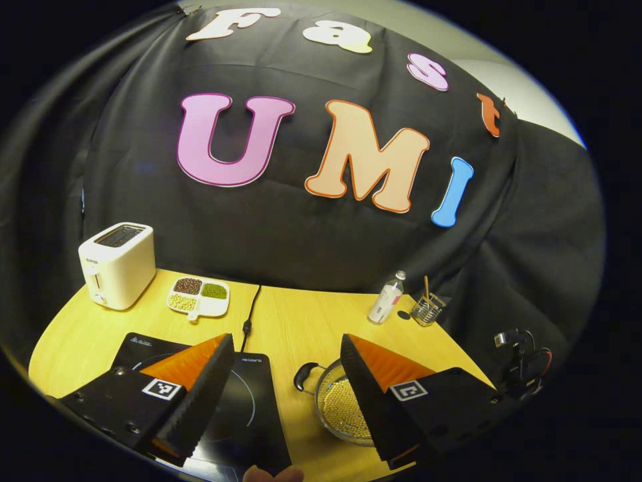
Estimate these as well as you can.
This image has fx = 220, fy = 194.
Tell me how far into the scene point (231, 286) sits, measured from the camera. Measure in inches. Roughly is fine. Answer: about 22 inches
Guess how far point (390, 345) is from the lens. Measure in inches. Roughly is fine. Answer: about 19 inches
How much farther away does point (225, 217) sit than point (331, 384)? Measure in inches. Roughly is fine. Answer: about 8 inches
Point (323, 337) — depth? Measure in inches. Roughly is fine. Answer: about 18 inches
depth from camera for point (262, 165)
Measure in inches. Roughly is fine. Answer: about 18 inches
